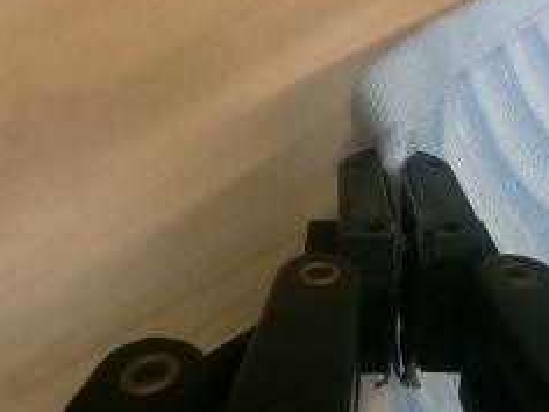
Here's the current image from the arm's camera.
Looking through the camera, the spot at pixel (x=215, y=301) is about 14.7 centimeters away.
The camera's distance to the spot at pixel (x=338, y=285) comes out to 7.2 centimeters.
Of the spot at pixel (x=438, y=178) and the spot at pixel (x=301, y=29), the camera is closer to the spot at pixel (x=438, y=178).
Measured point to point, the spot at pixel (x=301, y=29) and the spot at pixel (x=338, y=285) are 12.0 centimeters apart.
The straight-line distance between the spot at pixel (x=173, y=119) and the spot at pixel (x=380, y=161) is 7.2 centimeters.
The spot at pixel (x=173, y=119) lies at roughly 15.8 centimeters from the camera.
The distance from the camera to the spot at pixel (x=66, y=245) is 14.7 centimeters.
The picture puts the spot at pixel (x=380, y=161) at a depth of 11.5 centimeters.
